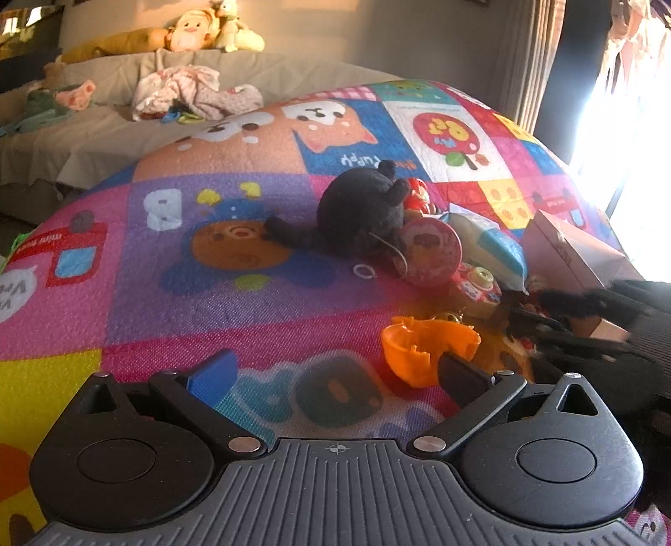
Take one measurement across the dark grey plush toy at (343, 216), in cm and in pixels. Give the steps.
Actual span ≈ 11.4 cm
Edge pixels: (270, 236), (403, 201)
Apparent span = √((403 - 270)² + (236 - 201)²) = 138 px
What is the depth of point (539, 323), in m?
0.207
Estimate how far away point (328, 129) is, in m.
0.412
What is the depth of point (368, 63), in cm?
117.5
